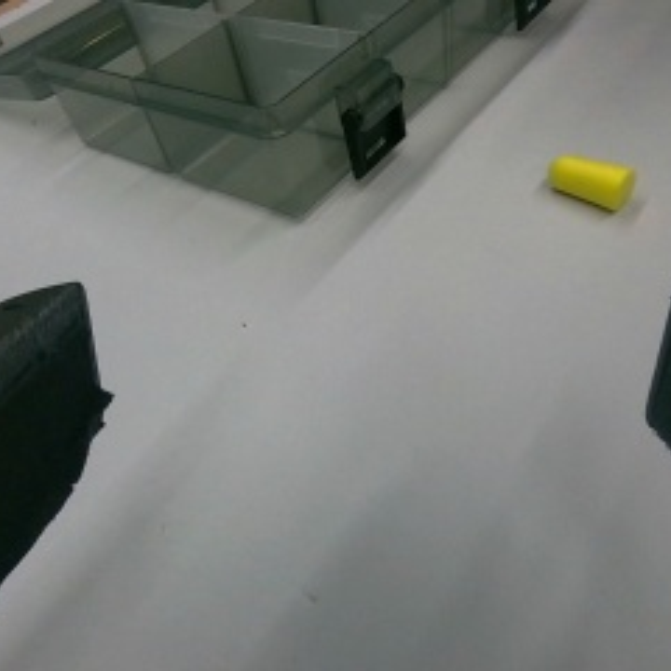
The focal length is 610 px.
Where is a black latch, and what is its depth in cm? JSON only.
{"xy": [370, 118], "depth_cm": 19.3}
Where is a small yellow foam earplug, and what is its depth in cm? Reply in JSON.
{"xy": [594, 180], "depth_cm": 17.8}
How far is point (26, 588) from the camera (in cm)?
13.3
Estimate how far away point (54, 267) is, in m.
0.211
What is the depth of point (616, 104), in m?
0.219
